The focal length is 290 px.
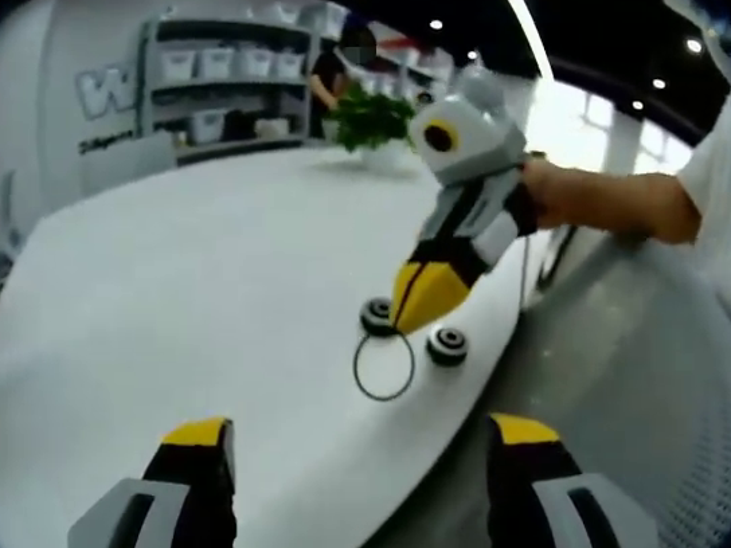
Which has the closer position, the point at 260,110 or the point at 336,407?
the point at 336,407

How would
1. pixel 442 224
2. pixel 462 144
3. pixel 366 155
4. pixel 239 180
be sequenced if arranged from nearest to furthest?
pixel 462 144
pixel 442 224
pixel 239 180
pixel 366 155

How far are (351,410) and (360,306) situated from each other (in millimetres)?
132

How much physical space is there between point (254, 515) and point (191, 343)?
0.577 feet

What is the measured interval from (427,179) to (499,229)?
0.87m

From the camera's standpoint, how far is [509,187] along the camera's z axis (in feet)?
0.54

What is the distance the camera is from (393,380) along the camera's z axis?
9.26 inches

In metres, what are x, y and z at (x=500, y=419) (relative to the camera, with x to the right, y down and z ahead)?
(0.057, 0.059, 0.098)

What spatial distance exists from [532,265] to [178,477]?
1.867ft

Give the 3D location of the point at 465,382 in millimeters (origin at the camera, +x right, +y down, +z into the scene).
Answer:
(94, 99, 240)

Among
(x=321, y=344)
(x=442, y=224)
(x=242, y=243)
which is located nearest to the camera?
(x=442, y=224)

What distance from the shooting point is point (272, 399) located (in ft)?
0.67

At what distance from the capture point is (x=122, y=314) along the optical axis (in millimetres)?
248

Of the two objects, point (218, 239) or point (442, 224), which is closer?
point (442, 224)

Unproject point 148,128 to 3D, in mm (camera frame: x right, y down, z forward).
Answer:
(-1592, -1123, 1464)

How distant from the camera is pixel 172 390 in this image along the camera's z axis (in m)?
0.19

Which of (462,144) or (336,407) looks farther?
(336,407)

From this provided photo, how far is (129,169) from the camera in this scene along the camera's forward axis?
2.879ft

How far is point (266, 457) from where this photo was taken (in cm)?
16.1

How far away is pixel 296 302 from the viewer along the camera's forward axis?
31.0 cm

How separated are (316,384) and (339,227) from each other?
1.070ft

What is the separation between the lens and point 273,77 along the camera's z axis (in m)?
1.84

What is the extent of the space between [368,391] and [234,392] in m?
0.11
